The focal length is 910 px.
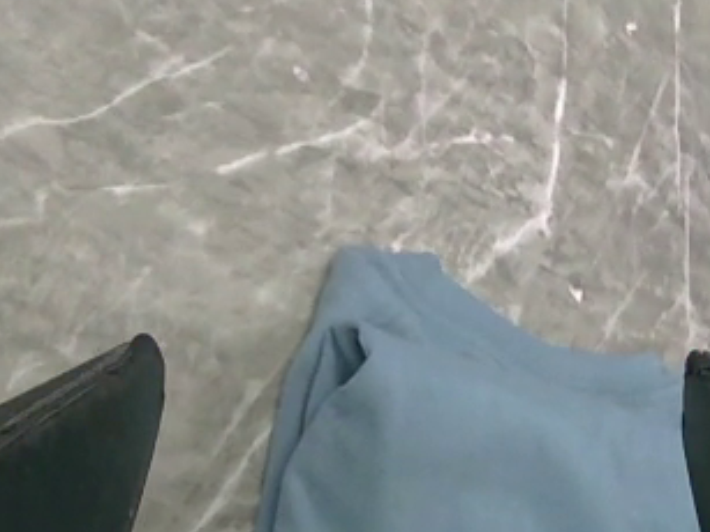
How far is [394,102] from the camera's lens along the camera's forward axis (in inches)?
16.87

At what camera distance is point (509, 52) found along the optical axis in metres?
0.484

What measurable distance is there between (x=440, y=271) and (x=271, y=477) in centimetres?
12.7

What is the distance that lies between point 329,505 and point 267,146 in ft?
0.498

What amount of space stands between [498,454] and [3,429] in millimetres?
275

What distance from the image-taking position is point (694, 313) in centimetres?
50.5

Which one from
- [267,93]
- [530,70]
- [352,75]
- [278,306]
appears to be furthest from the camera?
[530,70]

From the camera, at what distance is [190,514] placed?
0.322 meters

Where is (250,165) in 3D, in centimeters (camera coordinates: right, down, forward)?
(-4.2, -4.1, 37.7)

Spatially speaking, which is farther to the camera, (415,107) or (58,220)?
(415,107)

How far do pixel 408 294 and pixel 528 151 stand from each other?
0.125m

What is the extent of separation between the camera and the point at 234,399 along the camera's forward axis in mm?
343

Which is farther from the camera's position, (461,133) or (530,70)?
(530,70)

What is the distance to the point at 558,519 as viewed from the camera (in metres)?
0.378

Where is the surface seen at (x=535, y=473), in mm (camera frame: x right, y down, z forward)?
(75, 86, 372)

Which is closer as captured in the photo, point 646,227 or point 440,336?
point 440,336

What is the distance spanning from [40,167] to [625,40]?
1.200 ft

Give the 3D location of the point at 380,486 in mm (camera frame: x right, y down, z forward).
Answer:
(10, 79, 325)

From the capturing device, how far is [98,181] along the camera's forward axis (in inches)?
13.40

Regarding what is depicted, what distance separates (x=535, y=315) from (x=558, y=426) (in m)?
0.068

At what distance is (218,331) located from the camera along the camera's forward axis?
34.8 centimetres

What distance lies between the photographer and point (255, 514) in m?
0.335

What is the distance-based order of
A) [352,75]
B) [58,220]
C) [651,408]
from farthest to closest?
[651,408] → [352,75] → [58,220]
